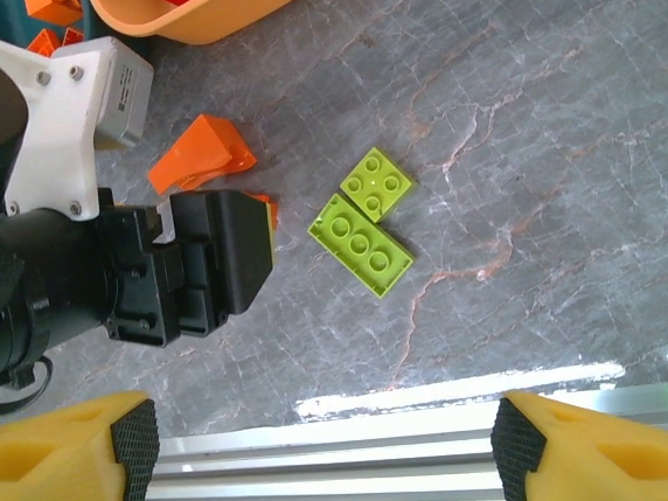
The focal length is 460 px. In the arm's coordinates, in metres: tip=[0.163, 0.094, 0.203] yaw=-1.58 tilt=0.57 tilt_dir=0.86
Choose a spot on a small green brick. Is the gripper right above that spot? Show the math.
Small green brick: at (360, 244)
Where the gripper would land: (470, 271)
Offset right in the image ~ -0.064 m
Offset up in the image ~ 0.014 m
Image right, in the arm's axes = (cos(yaw), sin(yaw)) = (cos(-1.58), sin(-1.58)) = (-0.009, -1.000)
Image up, in the arm's axes = (-sin(yaw), cos(yaw)) = (1.000, -0.009)
Move = offset right * image right + offset up * image up = -0.064 * (-0.009, -1.000) + 0.014 * (1.000, -0.009) = (0.015, 0.064) m
New position = tip + move = (0.163, 0.094) + (0.015, 0.064) = (0.178, 0.158) m
Length of the move = sqrt(0.015**2 + 0.064**2) = 0.066 m
Lined up (within 0.02 m)? 0.066 >= 0.02, so no
